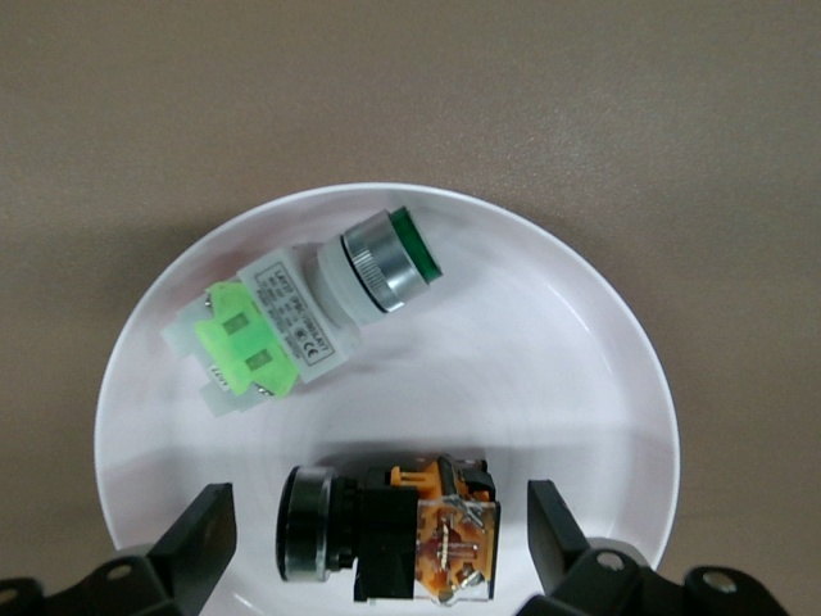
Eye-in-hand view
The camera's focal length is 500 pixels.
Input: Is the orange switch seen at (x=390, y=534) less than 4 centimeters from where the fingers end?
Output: yes
